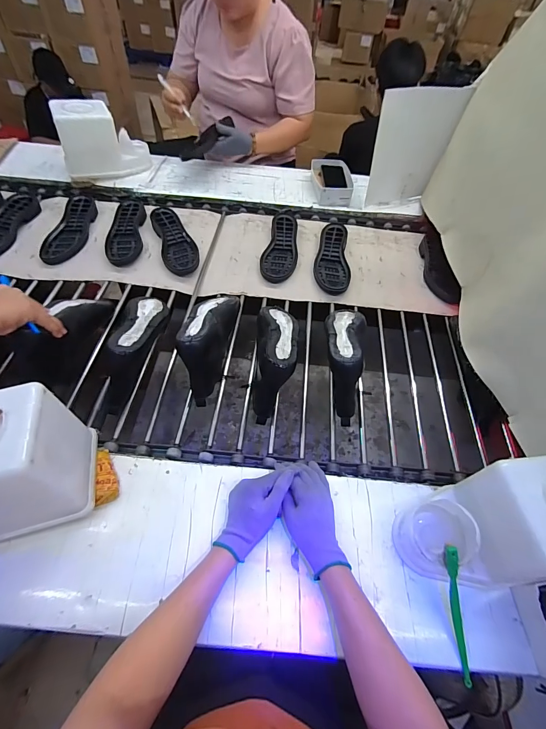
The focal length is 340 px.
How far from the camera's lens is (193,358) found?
626mm

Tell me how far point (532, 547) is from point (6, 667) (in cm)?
136.0

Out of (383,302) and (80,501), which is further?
(383,302)

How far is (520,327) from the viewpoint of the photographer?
22.57 inches

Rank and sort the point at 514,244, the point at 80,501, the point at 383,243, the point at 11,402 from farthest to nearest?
the point at 383,243 > the point at 514,244 > the point at 80,501 > the point at 11,402

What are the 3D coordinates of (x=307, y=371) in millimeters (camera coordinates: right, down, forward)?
(75, 15, 740)

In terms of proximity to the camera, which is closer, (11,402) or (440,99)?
(11,402)

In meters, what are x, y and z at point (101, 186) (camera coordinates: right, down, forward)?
(-0.539, -0.558, 1.059)

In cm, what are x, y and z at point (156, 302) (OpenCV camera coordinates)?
(-26.7, -14.3, 77.6)

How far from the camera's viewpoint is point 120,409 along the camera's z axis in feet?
2.115

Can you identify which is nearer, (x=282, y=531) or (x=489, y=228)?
(x=282, y=531)

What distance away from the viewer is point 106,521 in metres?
0.511

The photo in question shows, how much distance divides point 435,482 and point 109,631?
0.549m

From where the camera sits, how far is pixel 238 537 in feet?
1.533

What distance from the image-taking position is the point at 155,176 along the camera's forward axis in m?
1.103

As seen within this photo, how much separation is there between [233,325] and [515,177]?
0.673 meters

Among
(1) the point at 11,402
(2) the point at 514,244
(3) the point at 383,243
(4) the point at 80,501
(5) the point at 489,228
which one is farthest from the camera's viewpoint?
(3) the point at 383,243

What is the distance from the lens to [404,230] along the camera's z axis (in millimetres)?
1060

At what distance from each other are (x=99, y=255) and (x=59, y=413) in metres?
0.611

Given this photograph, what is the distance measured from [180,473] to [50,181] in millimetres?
1122

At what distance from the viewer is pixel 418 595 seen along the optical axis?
477 mm

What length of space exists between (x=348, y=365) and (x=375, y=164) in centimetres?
71.6

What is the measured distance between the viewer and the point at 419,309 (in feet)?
2.831
